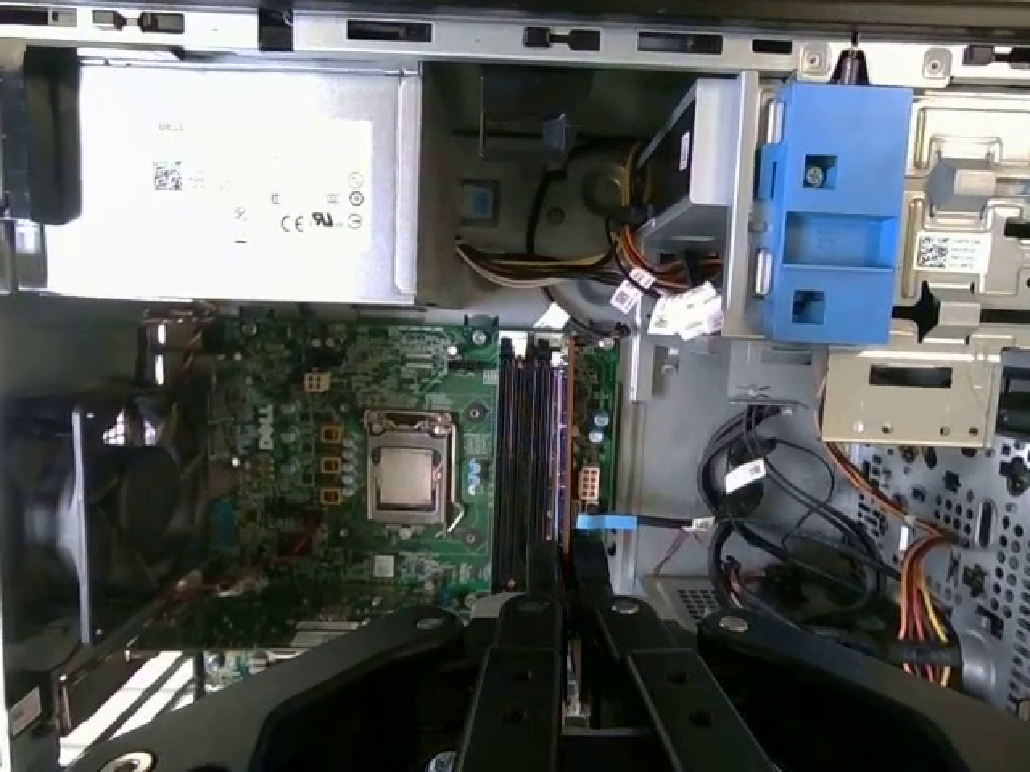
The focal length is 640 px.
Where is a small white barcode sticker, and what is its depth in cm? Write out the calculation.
Position in the image: (752, 470)
Edge pixels: (725, 484), (765, 464)
Size in the image = √((765 − 725)² + (484 − 464)²) = 45 px
Actual size ≈ 2.5 cm
Distance from the camera = focal length × actual size ÷ size in the image = 640 × 2.5 ÷ 45 = 35.6 cm
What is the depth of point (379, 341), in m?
0.364
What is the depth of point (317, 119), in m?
0.213
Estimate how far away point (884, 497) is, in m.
0.329
